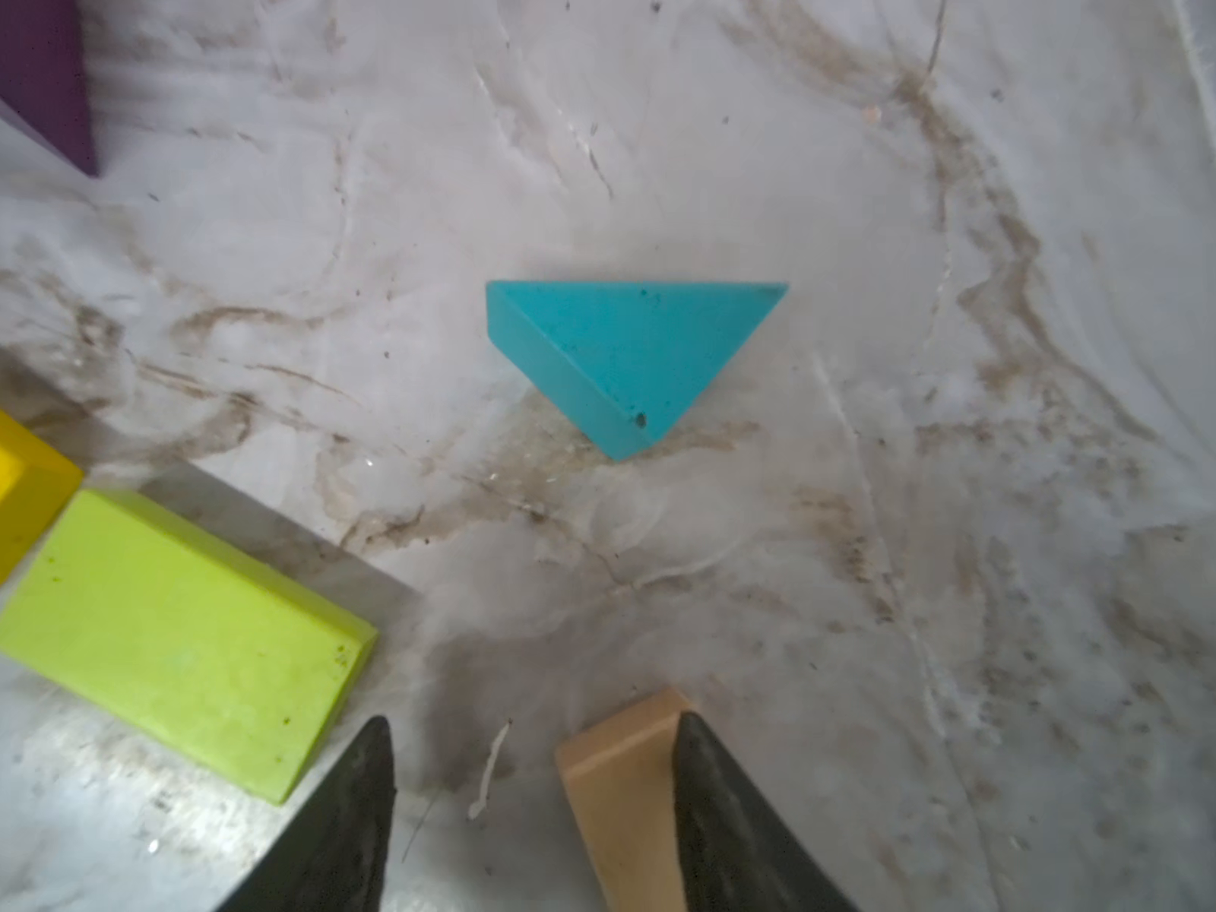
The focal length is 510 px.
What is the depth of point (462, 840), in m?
0.10
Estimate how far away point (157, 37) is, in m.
0.12
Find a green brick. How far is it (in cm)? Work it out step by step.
Position in the image: (143, 615)
Opposite edges: (39, 554), (331, 720)
Span in pixels = √((331 − 39)² + (720 − 554)²) = 336 px
Physical span ≈ 6.0 cm
Depth = focal length × physical span / span in pixels = 510 × 6.0 / 336 = 9.1 cm
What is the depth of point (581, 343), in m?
0.09
